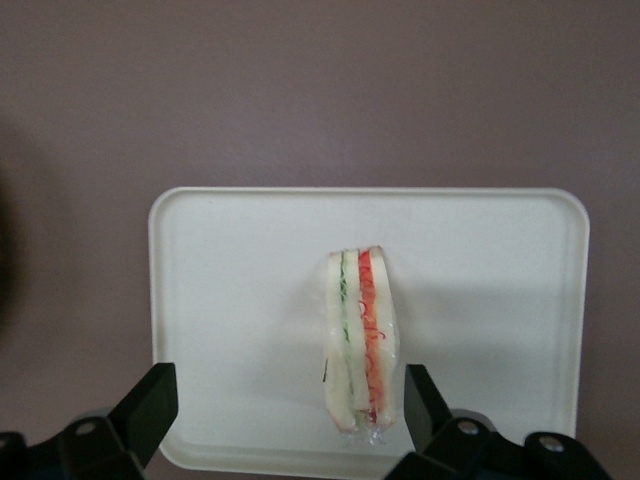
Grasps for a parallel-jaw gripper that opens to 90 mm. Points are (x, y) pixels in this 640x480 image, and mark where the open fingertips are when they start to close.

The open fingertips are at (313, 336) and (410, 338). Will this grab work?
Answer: Yes

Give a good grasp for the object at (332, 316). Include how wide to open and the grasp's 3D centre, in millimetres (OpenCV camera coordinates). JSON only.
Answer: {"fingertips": [[312, 338], [411, 336]], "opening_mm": 78, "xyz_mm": [31, 73, 304]}

